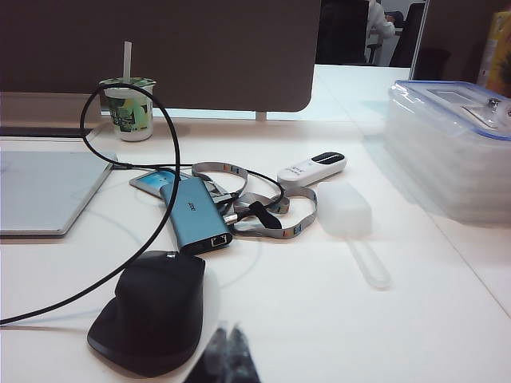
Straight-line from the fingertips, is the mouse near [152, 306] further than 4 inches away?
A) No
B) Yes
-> B) Yes
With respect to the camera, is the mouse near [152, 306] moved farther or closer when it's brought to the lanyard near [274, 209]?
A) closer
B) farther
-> B) farther
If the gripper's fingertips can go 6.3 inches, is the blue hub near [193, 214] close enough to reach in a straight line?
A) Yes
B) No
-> B) No
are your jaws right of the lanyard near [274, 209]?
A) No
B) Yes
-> A) No
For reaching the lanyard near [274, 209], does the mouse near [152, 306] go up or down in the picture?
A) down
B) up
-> B) up
